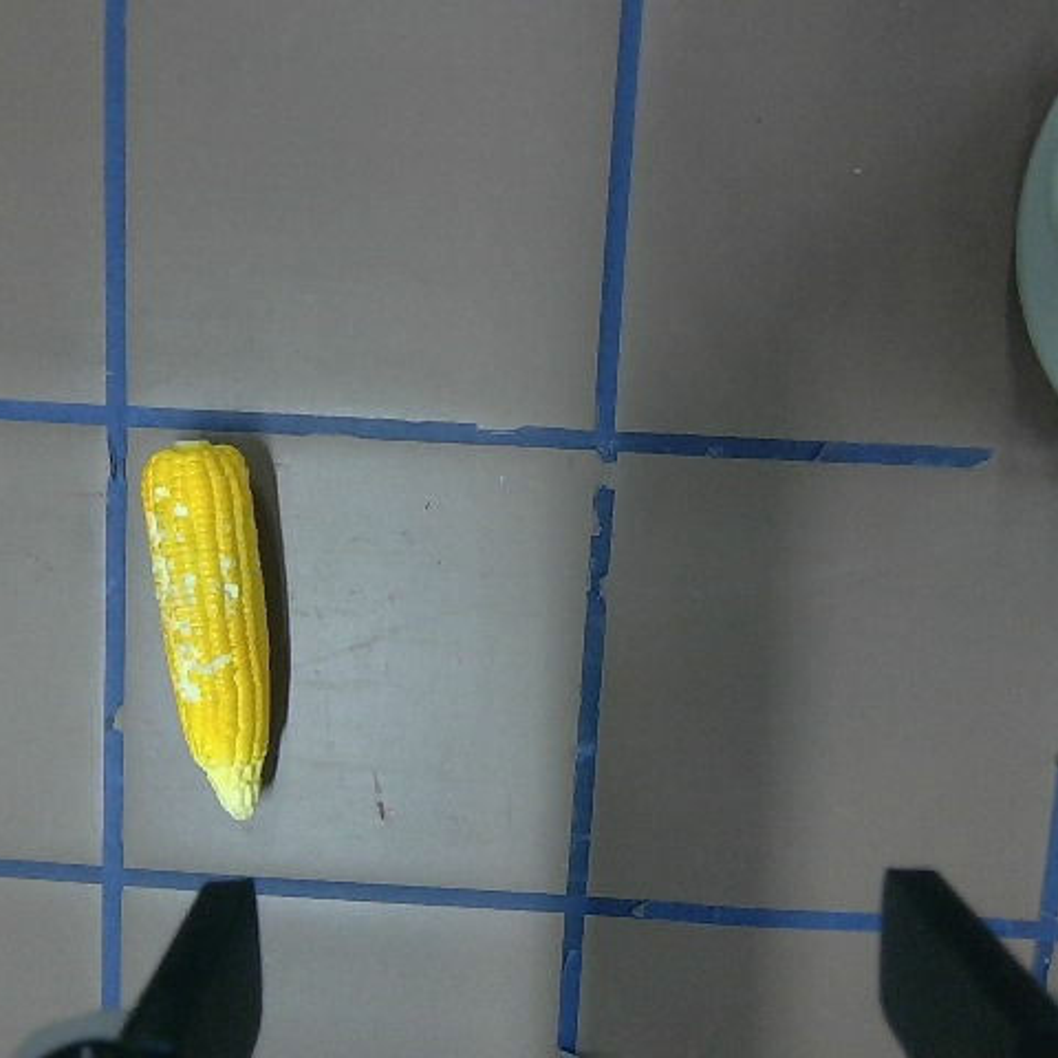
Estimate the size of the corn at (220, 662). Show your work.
Real size ≈ 18.2 cm
Edge pixels: (189, 441), (242, 819)
Size in the image = sqrt((242 - 189)^2 + (819 - 441)^2) = 382 px
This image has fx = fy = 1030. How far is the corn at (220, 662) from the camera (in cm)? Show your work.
Distance = focal length * real size / size in the image = 1030 * 18.2 / 382 = 49.1 cm
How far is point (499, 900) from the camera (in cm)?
52.4
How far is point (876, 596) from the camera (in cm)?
49.7
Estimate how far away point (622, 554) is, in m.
0.497
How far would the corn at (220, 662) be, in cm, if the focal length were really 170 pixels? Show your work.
Distance = focal length * real size / size in the image = 170 * 18.2 / 382 = 8.1 cm
